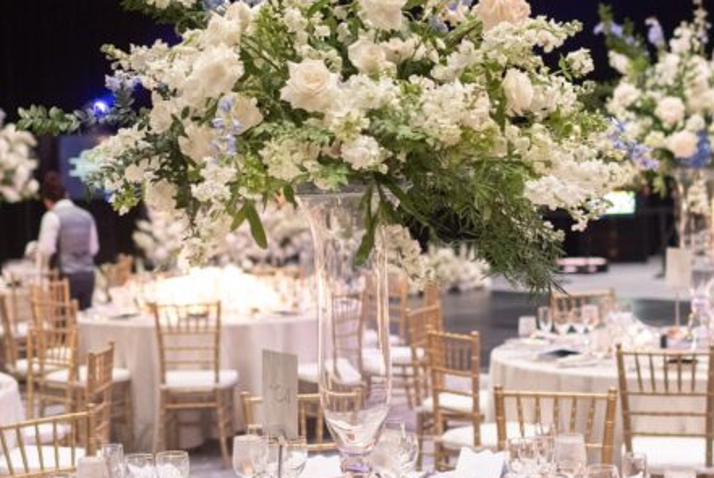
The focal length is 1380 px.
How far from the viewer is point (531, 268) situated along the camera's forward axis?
10.2 ft

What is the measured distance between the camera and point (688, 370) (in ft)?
19.9

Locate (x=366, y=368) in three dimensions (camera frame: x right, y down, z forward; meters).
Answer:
(0.02, 0.30, 3.16)

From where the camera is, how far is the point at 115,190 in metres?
3.24

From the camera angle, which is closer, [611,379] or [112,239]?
[611,379]

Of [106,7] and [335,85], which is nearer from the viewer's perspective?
[335,85]

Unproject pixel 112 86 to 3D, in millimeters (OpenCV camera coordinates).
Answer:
(-572, -356, 3212)

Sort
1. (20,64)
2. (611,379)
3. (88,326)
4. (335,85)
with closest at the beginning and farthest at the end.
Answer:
(335,85)
(611,379)
(88,326)
(20,64)

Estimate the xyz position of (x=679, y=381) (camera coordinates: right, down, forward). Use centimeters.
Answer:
(130, 57, 560)

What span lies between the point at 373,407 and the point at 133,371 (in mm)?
5288

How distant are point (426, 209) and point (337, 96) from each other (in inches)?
14.8

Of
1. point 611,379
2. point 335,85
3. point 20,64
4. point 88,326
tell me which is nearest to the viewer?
point 335,85

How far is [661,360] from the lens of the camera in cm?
619

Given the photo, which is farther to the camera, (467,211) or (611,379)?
(611,379)

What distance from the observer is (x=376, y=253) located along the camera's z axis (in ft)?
10.4

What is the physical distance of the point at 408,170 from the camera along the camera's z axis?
3.06 m

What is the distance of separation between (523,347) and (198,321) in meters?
2.37

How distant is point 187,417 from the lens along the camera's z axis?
8.43 m

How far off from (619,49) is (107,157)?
13.6 feet

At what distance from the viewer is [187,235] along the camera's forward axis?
10.3ft

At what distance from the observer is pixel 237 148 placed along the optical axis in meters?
2.99

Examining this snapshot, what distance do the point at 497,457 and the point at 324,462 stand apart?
509mm

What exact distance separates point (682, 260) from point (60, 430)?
317 cm
